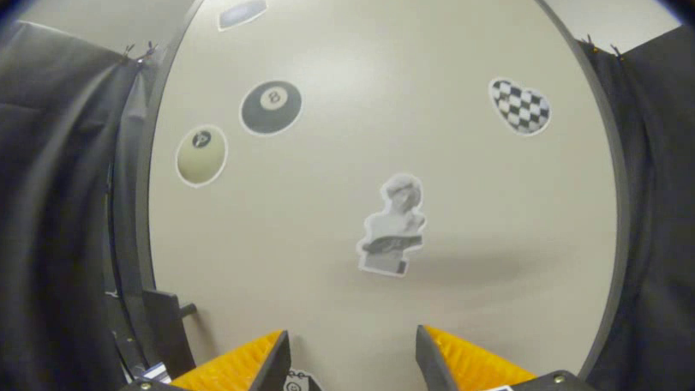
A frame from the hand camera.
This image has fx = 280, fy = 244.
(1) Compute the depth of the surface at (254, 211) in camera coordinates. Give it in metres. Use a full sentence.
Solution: Measured from the camera, the surface at (254, 211) is 0.17 m away.
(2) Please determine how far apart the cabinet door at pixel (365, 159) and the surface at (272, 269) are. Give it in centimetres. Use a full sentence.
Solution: The distance from the cabinet door at pixel (365, 159) to the surface at (272, 269) is 9 cm.
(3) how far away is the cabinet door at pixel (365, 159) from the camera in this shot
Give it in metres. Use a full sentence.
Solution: The depth of the cabinet door at pixel (365, 159) is 0.16 m.
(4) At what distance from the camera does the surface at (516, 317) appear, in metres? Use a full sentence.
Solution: Measured from the camera, the surface at (516, 317) is 0.13 m away.
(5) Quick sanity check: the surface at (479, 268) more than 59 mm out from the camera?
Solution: yes
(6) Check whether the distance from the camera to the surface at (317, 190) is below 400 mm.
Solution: yes
